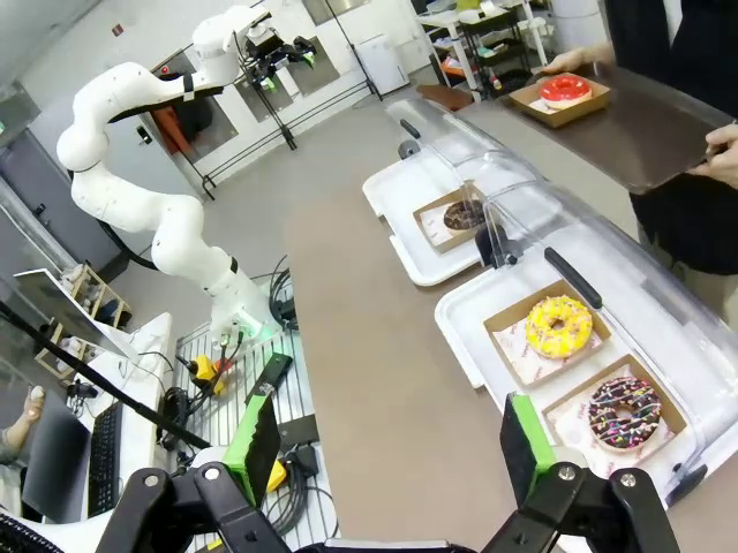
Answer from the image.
1. Find the depth of pixel x=328, y=222. Report lengths in feet.
3.4 ft
2. Estimate depth: pixel x=232, y=173. Report lengths in feet.
13.8 ft
3. Given 4 ft, is pixel x=256, y=247 nearer the camera than that? (yes/no)
no
